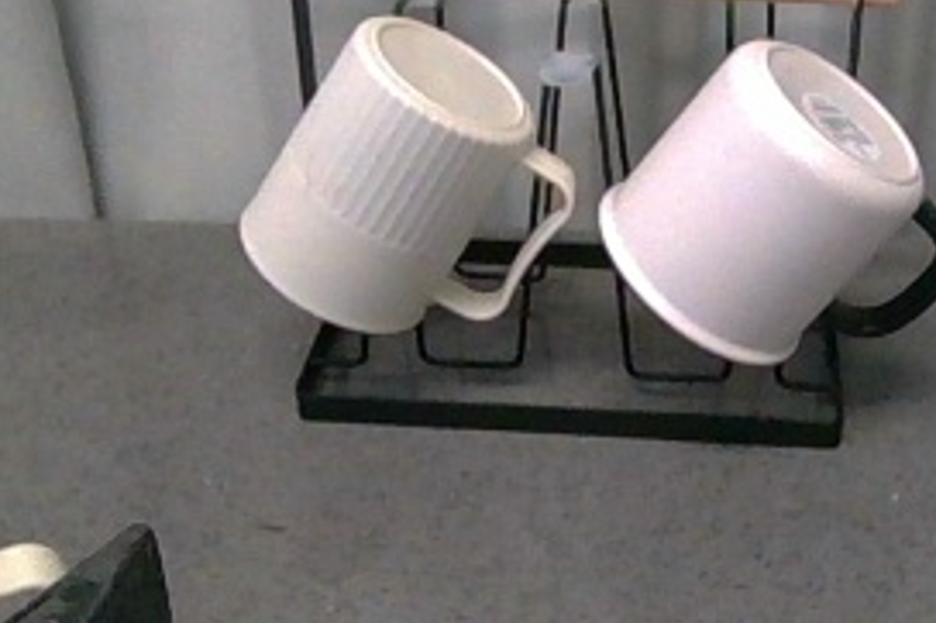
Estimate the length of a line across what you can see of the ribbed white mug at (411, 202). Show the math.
Physical size ≈ 11.5 cm
Edges: (337, 321), (496, 67)
Apparent size = √((496 - 337)² + (321 - 67)²) = 300 px
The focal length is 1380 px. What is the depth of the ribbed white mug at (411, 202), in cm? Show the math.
Depth = focal length × physical size / apparent size = 1380 × 11.5 / 300 = 52.9 cm
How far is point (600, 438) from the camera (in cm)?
56.1
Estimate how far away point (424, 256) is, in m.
0.516
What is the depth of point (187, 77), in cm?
68.1
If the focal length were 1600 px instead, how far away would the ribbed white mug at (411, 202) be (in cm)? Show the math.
Depth = focal length × physical size / apparent size = 1600 × 11.5 / 300 = 61.3 cm
